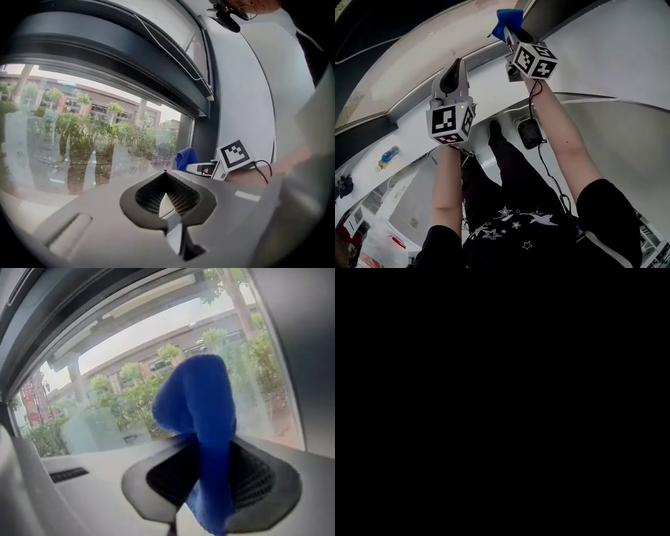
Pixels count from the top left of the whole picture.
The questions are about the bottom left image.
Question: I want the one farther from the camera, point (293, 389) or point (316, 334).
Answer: point (293, 389)

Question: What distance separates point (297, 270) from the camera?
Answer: approximately 0.037 metres

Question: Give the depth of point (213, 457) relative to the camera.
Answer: approximately 0.092 metres

